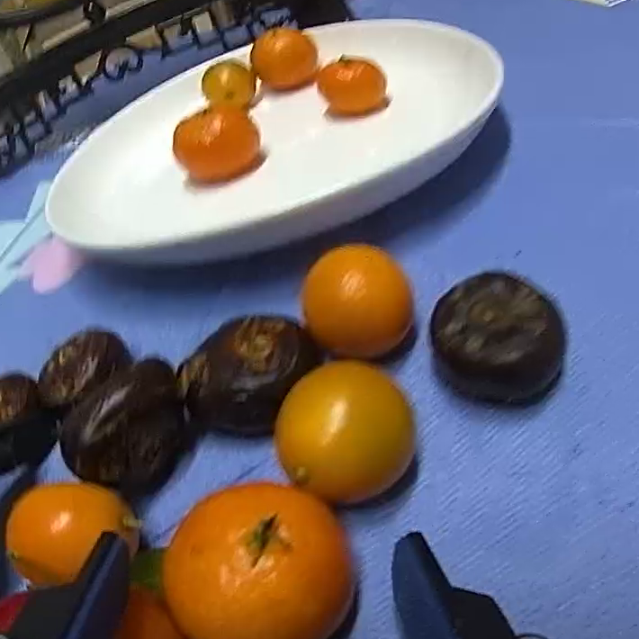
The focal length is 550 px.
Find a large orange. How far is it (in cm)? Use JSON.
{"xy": [258, 571], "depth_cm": 11.0}
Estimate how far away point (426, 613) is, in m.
0.094
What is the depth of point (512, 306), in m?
0.145
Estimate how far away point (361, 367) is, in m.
0.140
